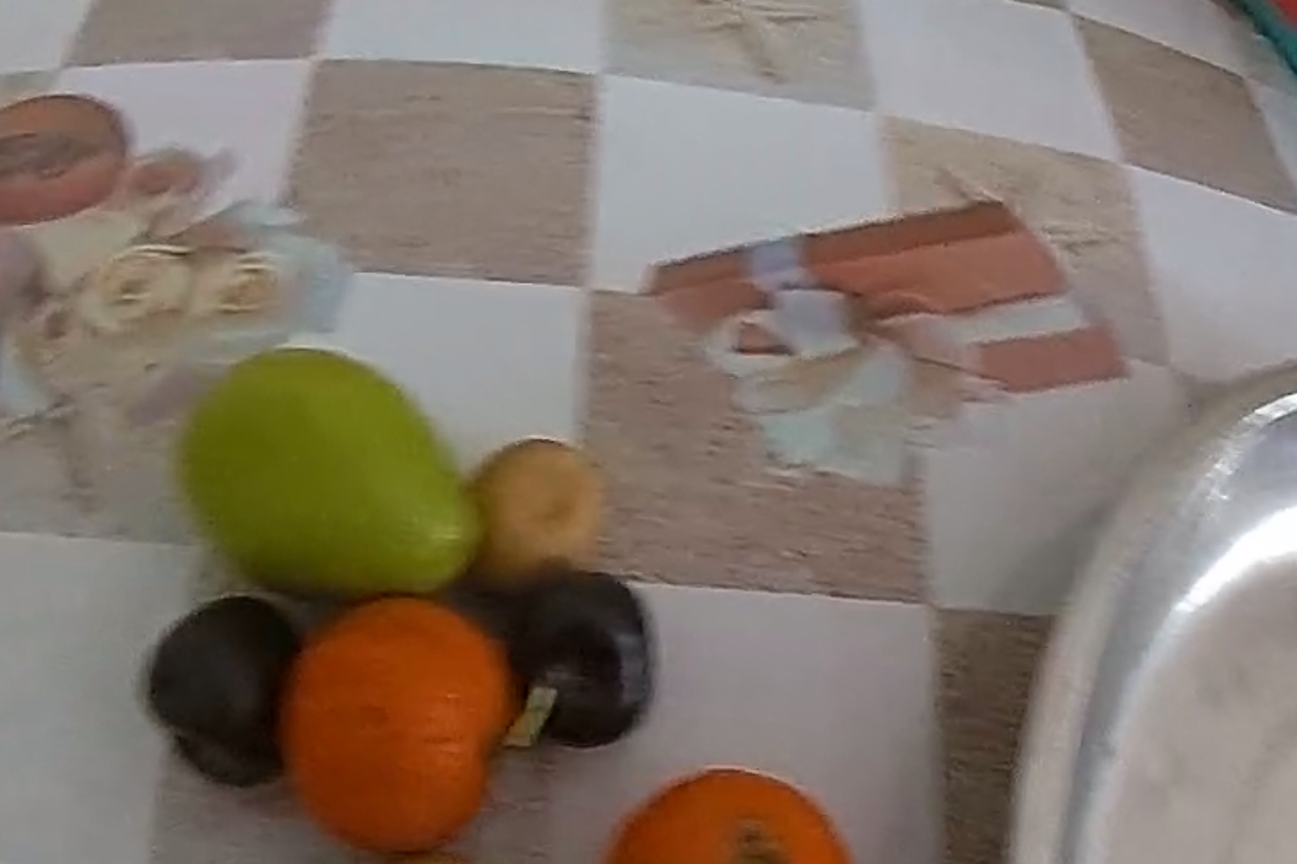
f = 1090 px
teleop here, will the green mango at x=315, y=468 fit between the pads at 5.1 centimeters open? Yep.
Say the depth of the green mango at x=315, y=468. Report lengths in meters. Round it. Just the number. 0.16
